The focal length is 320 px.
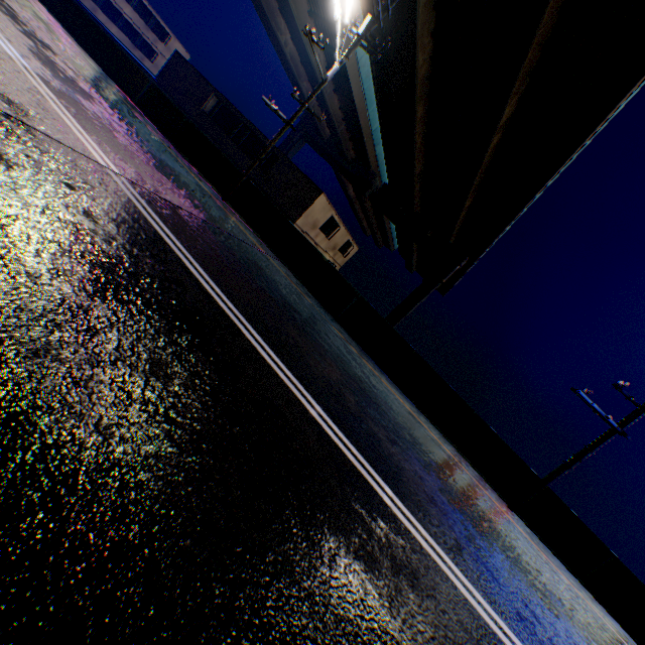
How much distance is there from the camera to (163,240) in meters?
4.96

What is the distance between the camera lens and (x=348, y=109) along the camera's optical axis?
36594mm

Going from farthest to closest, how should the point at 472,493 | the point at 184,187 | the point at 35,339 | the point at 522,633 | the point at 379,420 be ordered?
the point at 184,187 > the point at 472,493 > the point at 379,420 > the point at 522,633 > the point at 35,339

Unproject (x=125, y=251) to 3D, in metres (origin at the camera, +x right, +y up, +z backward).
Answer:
(-2.30, 0.83, -3.77)

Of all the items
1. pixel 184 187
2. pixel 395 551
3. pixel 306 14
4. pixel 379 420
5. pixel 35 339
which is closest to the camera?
pixel 35 339

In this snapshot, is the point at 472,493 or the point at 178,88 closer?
the point at 472,493

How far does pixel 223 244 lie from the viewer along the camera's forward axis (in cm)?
768

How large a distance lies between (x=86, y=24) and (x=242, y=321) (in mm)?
21328

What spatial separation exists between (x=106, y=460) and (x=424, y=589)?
10.7 feet

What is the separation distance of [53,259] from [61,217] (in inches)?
34.9

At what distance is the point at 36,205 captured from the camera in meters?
3.12

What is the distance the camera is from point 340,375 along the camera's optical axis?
6840mm

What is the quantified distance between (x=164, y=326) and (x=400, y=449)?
485 cm

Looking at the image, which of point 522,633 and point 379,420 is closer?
point 522,633

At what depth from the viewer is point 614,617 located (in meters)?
9.63

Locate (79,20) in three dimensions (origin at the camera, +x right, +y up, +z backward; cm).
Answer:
(-1222, 1515, -1619)

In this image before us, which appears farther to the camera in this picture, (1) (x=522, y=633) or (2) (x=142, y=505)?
(1) (x=522, y=633)

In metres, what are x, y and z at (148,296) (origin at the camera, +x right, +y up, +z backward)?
(-1.84, 0.27, -3.41)

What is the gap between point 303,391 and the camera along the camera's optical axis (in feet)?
15.4

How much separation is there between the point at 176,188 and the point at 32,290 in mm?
7086

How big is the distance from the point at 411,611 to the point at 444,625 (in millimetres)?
540

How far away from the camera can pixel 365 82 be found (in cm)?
3206

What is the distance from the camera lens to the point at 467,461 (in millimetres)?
10805
